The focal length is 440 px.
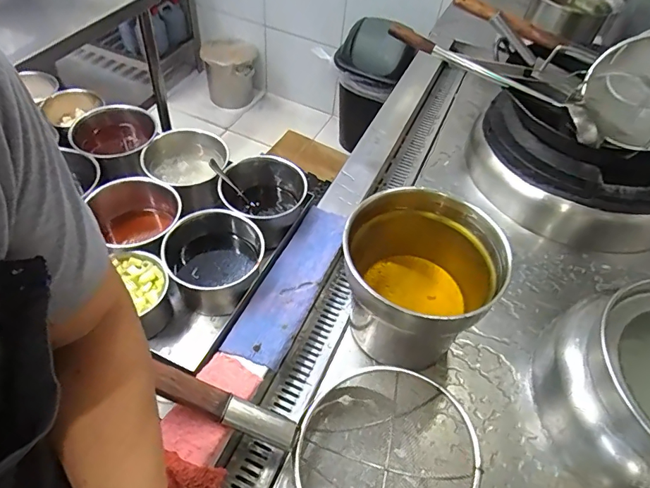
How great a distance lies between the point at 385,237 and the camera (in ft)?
2.445

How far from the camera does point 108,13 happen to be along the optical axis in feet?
4.304

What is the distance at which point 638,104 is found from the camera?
105.6 cm

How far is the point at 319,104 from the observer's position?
6.862 ft

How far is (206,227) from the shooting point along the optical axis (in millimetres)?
768

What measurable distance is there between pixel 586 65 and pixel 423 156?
46.3 cm

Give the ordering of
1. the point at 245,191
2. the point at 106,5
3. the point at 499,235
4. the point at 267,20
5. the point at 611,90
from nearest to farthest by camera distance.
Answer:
the point at 499,235 → the point at 245,191 → the point at 611,90 → the point at 106,5 → the point at 267,20

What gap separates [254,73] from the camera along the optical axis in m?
2.110

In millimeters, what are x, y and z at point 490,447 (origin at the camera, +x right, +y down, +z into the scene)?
(250, 307, 666)

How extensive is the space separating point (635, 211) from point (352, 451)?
77.1 cm

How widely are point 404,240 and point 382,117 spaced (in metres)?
0.738

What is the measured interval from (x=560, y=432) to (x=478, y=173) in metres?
0.600

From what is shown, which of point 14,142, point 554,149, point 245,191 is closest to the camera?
point 14,142

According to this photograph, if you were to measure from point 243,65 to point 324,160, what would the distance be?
0.572 metres

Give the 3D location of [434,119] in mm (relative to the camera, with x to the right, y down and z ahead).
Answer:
(306, -347, 1230)

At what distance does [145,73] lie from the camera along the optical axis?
2.089 m

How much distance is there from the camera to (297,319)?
709 millimetres

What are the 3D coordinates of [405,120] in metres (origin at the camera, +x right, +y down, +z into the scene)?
(0.236, -0.363, 1.301)

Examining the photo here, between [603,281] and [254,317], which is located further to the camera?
[603,281]

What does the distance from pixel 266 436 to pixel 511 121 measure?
827 millimetres

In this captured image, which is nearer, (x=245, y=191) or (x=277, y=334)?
(x=277, y=334)

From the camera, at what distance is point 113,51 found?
2077mm

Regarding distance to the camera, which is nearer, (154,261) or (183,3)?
(154,261)
